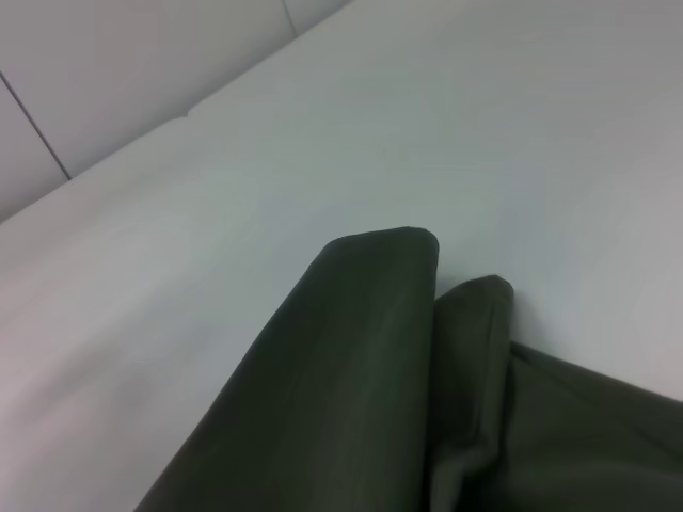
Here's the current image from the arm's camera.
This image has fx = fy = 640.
How far does the point at (117,469) lie from the point of view of this shot in cm? Reply in plain English. Answer: The distance between the lens and the point at (117,469) is 35.8cm.
For this photo, is the point at (534,216) or the point at (489,118) closer to the camera? Reply in plain English. Answer: In the depth comparison of the point at (534,216) and the point at (489,118), the closer one is the point at (534,216).
how far away is the point at (279,95) from the camera in this shot
In cm, please. Reply in plain English. Answer: The range from the camera to the point at (279,95) is 77.3cm.
From where this photo was taken, how far away is the point at (99,51) in cm? Reply in plain English. Answer: From the lens, the point at (99,51) is about 77.6cm away.
how far away is the point at (223,93) from the camera in this shot
In cm, please. Reply in plain English. Answer: Along the camera's viewing axis, the point at (223,93) is 85.4cm out.
How far into the scene is the point at (417,161), counting from the camera in cm? Reply in plain English. Answer: From where the picture was taken, the point at (417,161) is about 52.2cm away.
The point at (417,161) to the point at (489,118), how far in cm? Reply in plain English. Answer: The point at (417,161) and the point at (489,118) sit about 7.4cm from each other.
